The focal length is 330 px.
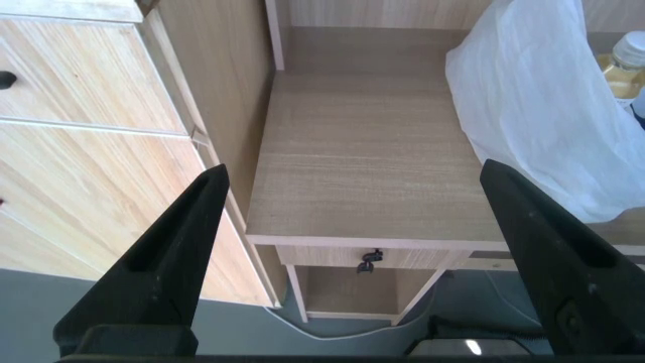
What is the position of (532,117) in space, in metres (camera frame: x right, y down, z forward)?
(0.253, -0.086, 0.396)

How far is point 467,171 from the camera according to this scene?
1.564 feet

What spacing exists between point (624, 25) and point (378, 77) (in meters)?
0.521

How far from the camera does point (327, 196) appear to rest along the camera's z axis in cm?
45.2

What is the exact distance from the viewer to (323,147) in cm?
49.9

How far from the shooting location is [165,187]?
465 mm

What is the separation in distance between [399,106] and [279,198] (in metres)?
0.260

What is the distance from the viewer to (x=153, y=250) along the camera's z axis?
0.091 metres

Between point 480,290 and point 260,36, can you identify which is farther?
point 480,290

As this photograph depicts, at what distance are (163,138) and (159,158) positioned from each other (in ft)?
0.152

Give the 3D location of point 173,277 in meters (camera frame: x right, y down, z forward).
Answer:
(-0.039, 0.023, 0.087)

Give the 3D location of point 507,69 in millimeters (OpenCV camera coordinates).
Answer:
(235, -152, 418)

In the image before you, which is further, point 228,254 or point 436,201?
point 228,254

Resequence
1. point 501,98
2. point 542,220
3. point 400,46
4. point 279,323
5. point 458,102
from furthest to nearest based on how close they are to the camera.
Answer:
point 279,323, point 400,46, point 458,102, point 501,98, point 542,220

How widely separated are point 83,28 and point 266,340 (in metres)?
0.941

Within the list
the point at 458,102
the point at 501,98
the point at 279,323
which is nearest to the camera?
the point at 501,98

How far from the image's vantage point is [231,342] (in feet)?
3.285

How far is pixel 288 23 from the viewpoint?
2.106ft

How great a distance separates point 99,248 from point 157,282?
0.796 meters

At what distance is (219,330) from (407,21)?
0.973 meters

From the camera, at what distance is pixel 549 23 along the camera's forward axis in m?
0.380

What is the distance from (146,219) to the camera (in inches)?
22.10

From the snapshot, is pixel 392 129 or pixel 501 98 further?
pixel 392 129
